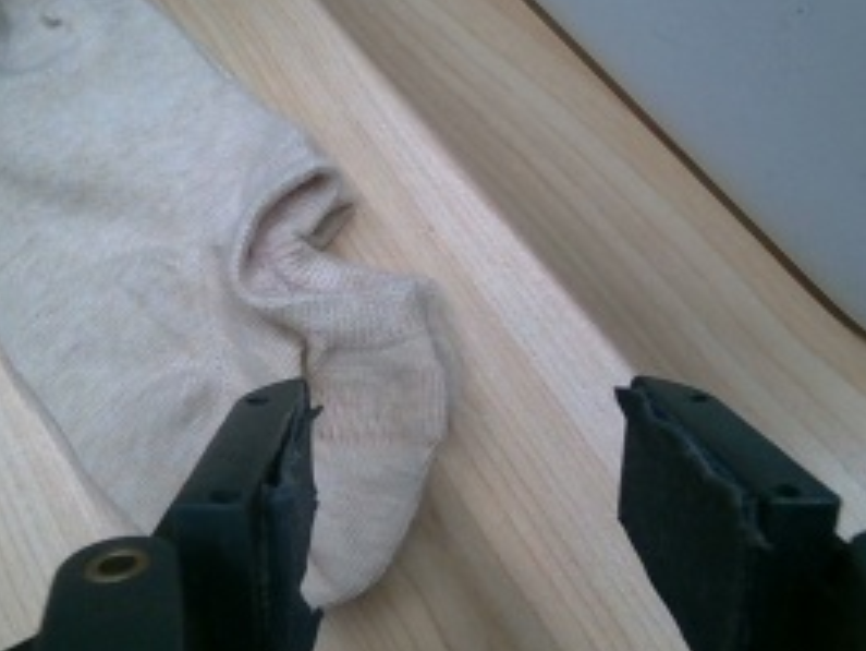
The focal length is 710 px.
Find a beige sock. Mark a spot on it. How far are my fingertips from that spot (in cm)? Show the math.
Where the fingertips would meet: at (463, 423), depth ≈ 11.2 cm
Beige sock: at (135, 201), depth ≈ 17.3 cm
Forward = object depth - fingertip depth = 17.3 - 11.2 = 6.1 cm
Right of the fingertips ≈ -7.5 cm
Down from the fingertips ≈ -5.1 cm
Total distance = sqrt(forward^2 + right^2 + down^2) = sqrt(6.1^2 + (-7.5)^2 + (-5.1)^2) = 10.9 cm
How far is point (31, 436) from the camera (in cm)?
15.6
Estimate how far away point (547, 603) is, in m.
0.142
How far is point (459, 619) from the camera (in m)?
0.141
